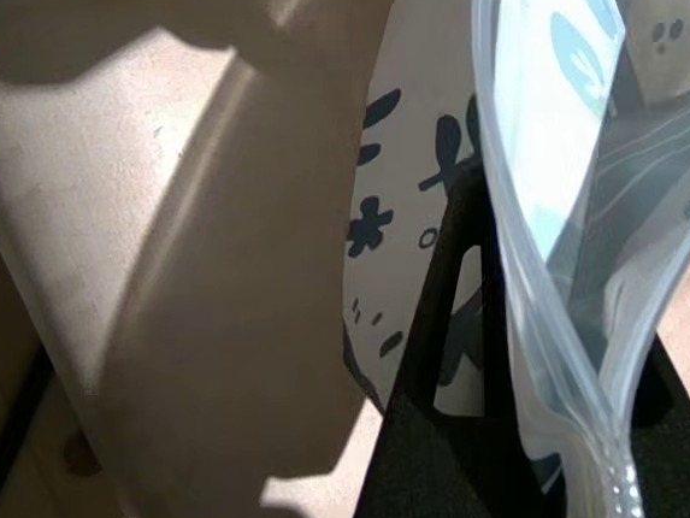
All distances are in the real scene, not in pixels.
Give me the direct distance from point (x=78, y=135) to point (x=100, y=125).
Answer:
0.2in.
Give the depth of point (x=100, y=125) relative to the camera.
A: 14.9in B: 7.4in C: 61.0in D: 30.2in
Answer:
B
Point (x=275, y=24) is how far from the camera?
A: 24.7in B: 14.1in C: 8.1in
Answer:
C
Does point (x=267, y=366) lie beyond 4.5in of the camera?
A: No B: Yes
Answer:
B
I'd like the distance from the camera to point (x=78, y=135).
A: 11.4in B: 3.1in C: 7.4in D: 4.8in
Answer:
C
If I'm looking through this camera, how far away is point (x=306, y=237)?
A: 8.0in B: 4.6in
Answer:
A
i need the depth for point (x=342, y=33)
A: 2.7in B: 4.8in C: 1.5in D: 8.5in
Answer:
D
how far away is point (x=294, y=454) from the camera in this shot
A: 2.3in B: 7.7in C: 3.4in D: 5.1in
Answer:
B
